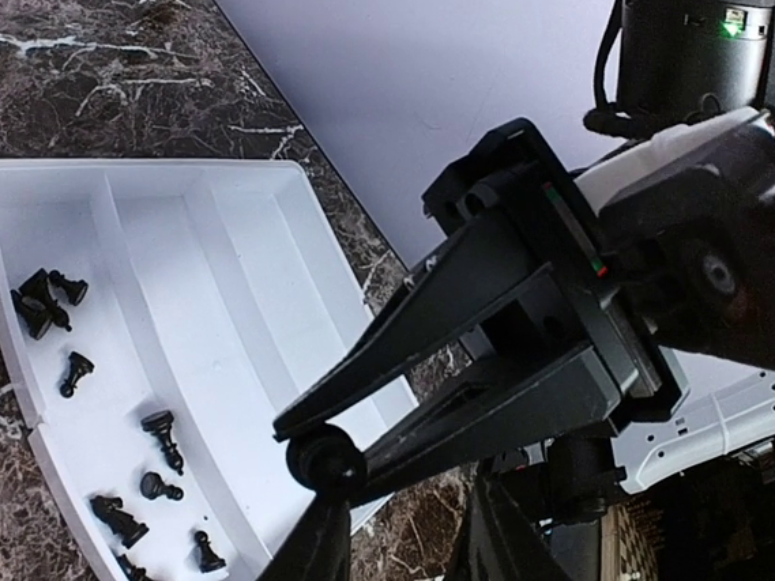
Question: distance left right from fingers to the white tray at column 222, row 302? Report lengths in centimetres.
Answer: left 12.8

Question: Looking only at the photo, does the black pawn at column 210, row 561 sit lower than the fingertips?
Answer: yes

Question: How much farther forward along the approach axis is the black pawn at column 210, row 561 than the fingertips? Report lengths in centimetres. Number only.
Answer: 5.4

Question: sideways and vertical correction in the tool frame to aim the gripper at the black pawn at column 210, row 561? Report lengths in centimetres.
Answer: left 10.5 / down 14.6

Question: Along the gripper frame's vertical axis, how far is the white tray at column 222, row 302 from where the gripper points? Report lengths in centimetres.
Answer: down 7.0

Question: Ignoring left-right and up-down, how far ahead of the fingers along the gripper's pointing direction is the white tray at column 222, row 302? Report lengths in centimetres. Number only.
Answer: 20.9

